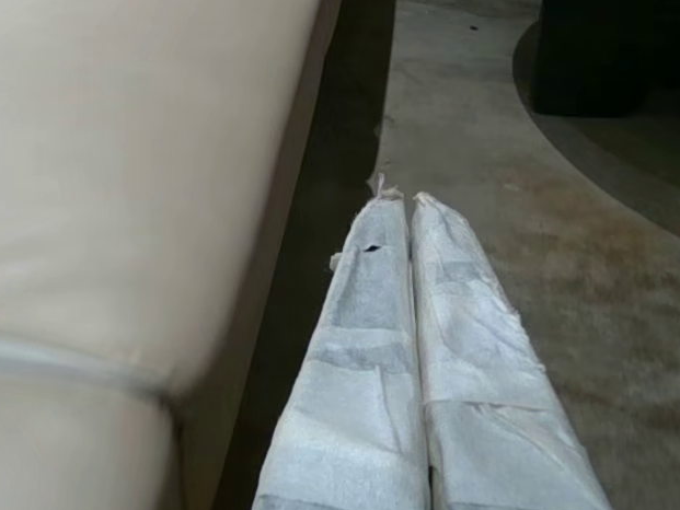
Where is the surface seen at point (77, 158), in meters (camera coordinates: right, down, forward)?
(-0.180, -0.066, 0.485)

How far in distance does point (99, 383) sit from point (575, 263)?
90.0 centimetres

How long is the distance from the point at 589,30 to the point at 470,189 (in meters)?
0.372

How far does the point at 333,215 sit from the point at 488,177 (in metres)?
0.306

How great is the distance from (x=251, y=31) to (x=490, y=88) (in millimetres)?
923

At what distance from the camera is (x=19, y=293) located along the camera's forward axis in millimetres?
397

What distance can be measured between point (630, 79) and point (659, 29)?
0.112 m

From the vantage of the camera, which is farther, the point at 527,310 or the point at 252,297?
the point at 527,310

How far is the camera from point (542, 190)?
1239 mm

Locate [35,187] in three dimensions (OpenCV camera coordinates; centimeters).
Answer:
(-19.8, -4.4, 45.9)

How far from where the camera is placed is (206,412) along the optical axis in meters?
0.413

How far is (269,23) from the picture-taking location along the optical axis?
0.666 meters

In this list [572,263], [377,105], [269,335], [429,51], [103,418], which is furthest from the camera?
[429,51]

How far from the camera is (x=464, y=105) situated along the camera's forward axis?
141.2 cm

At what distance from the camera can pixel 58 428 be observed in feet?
1.115

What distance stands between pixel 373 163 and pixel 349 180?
0.069m

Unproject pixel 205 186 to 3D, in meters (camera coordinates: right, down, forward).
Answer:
(-0.092, -0.047, 0.486)

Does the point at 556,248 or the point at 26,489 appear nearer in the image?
the point at 26,489

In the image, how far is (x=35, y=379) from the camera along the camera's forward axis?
359 mm

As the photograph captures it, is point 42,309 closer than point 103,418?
No

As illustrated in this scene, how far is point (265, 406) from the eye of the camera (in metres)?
0.843

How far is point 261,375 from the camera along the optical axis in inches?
34.89

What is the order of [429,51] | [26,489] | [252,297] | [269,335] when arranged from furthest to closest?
[429,51] → [269,335] → [252,297] → [26,489]
